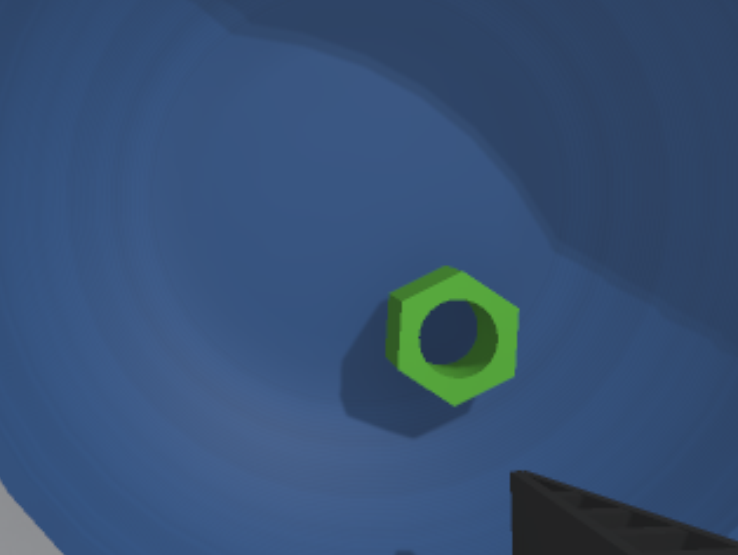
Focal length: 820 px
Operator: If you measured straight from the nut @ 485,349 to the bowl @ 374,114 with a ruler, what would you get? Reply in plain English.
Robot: That's roughly 4.4 cm.
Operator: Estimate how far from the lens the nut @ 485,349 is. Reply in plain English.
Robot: 14.7 cm from the camera.
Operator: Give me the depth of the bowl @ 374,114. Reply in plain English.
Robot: Around 14.6 cm.
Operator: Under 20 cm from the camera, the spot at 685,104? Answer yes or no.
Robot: Yes
